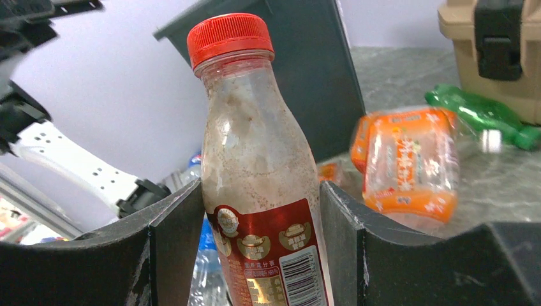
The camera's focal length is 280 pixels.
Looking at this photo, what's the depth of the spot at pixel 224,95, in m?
Approx. 0.124 metres.
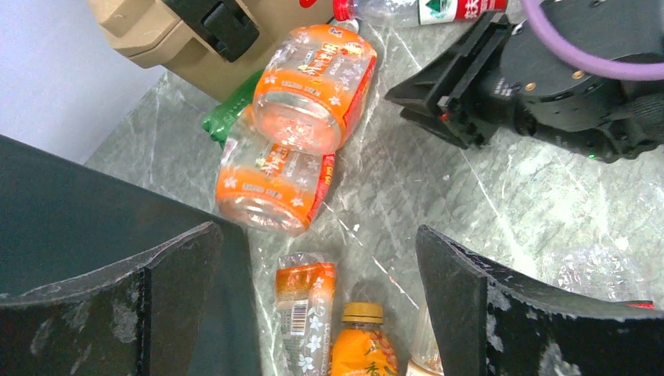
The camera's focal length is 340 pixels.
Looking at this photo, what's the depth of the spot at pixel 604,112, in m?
Approx. 0.190 metres.
